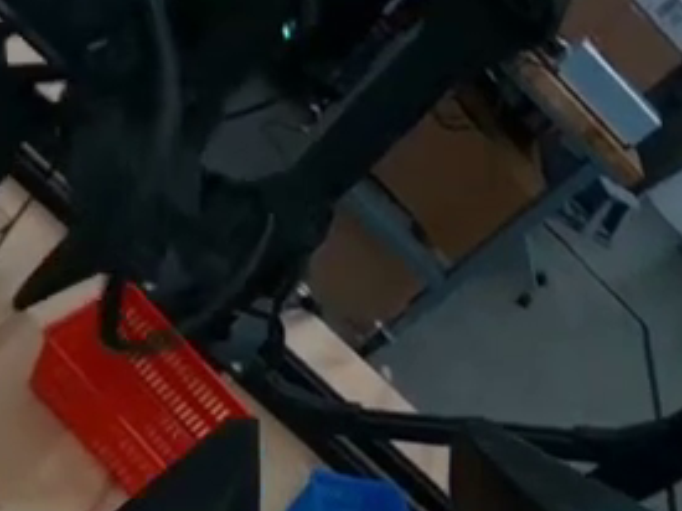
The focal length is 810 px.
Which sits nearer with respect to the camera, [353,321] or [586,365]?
[353,321]

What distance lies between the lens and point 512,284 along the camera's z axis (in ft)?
12.963

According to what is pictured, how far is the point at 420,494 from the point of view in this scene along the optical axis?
816 millimetres

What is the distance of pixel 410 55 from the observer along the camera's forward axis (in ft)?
1.958

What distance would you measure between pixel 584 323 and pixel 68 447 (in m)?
4.050

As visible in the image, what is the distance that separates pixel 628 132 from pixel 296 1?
205.4cm

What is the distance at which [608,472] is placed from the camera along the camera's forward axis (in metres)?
0.699

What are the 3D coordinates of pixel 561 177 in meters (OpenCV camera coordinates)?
(0.678, -0.238, 2.557)

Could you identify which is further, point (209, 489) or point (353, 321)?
point (353, 321)

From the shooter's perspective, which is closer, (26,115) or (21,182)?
(26,115)

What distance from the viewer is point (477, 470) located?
0.092 metres

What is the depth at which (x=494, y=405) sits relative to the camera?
3.024m

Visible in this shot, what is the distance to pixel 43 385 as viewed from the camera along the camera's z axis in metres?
0.563

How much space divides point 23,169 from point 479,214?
6.558ft

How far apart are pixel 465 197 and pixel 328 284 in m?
0.548

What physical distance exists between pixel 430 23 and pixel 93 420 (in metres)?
0.371

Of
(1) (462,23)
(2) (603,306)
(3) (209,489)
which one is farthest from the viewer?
(2) (603,306)

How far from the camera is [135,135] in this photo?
33.7 cm

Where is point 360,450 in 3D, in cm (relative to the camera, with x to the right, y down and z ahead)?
(1.9, 19.4, 79.0)

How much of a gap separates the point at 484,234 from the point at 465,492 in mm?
2545

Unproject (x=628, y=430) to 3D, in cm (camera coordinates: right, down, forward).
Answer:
(24.5, 15.0, 69.3)

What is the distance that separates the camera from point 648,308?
4771 mm

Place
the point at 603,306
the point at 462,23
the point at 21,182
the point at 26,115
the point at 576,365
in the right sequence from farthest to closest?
the point at 603,306 > the point at 576,365 > the point at 21,182 > the point at 462,23 > the point at 26,115
